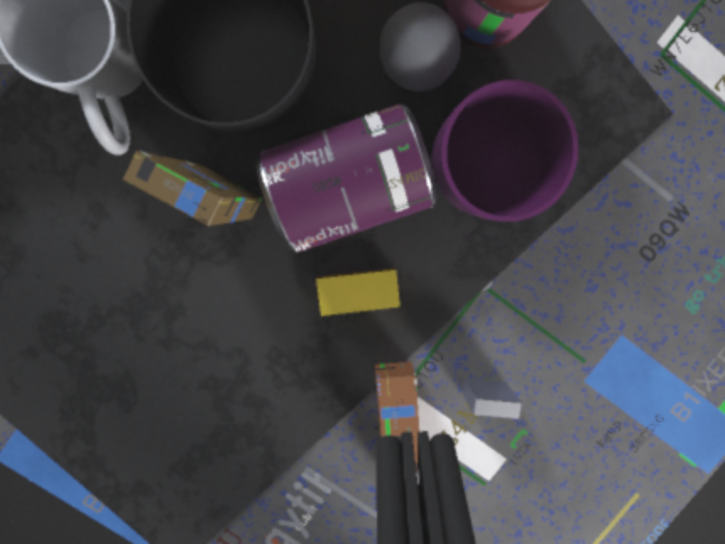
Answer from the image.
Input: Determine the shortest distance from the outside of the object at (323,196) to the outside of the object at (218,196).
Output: 1.2 cm
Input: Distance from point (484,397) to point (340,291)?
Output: 13.5 cm
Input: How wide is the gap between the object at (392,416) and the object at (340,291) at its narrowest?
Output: 4.8 cm
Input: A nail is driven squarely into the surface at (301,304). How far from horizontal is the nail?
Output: 90 deg
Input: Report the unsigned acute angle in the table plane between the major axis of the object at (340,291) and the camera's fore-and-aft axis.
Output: 85 deg
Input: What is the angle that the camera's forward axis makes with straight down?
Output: 7 deg
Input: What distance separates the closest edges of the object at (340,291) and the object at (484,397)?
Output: 8.4 cm
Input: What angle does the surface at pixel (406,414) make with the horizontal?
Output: 0 deg
